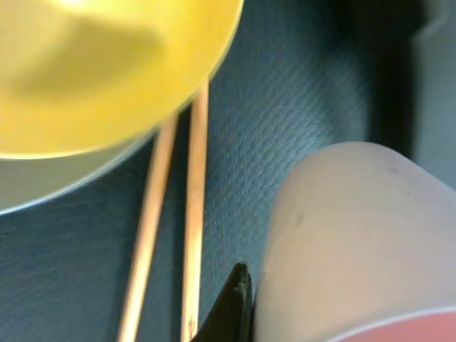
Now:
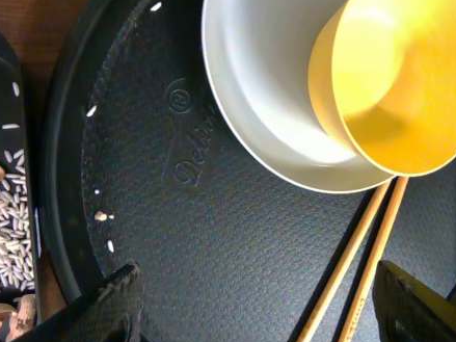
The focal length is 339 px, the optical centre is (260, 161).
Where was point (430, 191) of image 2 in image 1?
[260, 122]
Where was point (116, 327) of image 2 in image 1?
on the gripper
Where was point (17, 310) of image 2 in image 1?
out of view
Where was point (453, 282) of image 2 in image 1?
hidden
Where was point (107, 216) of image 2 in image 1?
out of view
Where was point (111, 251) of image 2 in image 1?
out of view
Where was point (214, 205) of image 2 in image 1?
out of view
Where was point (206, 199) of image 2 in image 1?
out of view
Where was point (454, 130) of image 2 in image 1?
[211, 9]
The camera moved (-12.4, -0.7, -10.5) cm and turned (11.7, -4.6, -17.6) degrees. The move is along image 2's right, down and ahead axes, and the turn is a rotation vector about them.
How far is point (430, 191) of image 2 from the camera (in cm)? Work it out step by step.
Match in image 1: (260, 122)
Lens distortion: small
Corrected for the turn = (260, 122) rotated by (-11.7, 4.6, 17.6) degrees = (288, 196)
Shift in x = 288 - 430 = -142 px
Pixels from centre = 288 - 260 = 28 px
Depth = (focal length · move right - pixels from centre · move ahead) / shift = (339 · (-12.4) - 28 · (-10.5)) / (-142) = (-4203.6 - (-294)) / (-142) = -3909.6 / (-142) = 27.5 cm
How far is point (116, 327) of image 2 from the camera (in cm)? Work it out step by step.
Match in image 1: it moves with the camera, so can't triangulate
Estimated depth ≈ 7.9 cm
